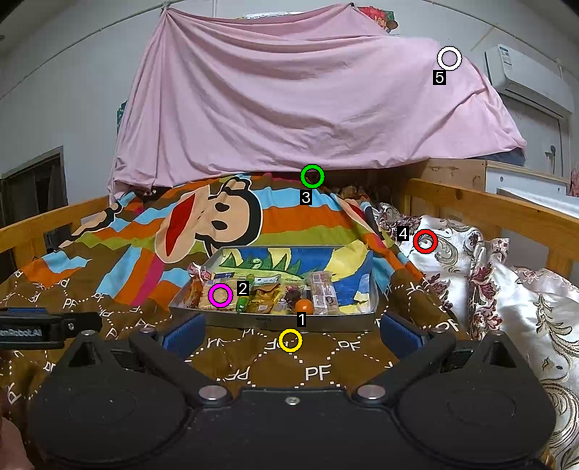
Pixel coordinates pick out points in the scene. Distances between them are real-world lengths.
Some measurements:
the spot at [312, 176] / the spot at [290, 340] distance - 25.3 in.
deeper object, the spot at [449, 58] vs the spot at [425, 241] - The spot at [449, 58].
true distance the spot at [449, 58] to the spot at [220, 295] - 41.5 in.
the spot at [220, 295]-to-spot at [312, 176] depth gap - 16.6 in.
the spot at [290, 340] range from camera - 14.9 in.
